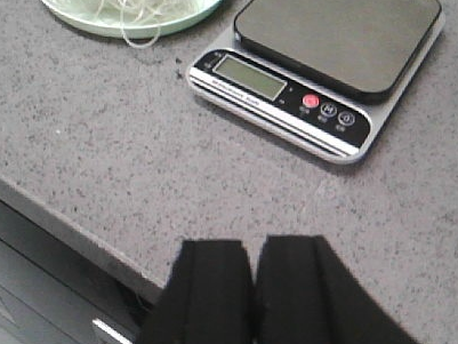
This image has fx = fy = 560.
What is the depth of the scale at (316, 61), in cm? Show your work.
Real size: about 13.9 cm
Edge pixels: (248, 4), (399, 96)
Apparent size = sqrt((399 - 248)^2 + (96 - 4)^2) = 177 px
Distance from the camera = focal length * real size / apparent size = 560 * 13.9 / 177 = 44.0 cm
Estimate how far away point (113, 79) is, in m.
0.44
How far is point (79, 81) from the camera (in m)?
0.44
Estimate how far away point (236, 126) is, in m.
0.42
